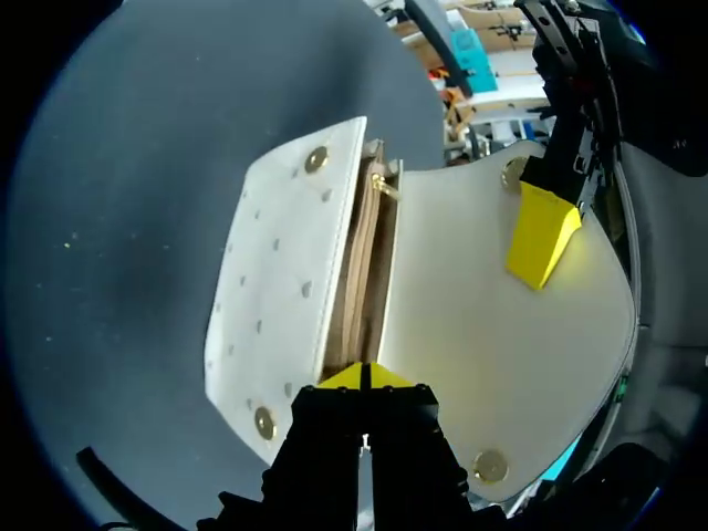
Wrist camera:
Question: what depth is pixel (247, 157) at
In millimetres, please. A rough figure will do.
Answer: about 171 millimetres

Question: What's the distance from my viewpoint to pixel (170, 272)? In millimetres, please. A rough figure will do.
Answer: about 132 millimetres

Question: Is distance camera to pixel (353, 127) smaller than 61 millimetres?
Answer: no

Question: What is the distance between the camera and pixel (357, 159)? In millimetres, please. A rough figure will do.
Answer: about 113 millimetres

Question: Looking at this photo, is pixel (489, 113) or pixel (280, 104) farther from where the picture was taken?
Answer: pixel (489, 113)

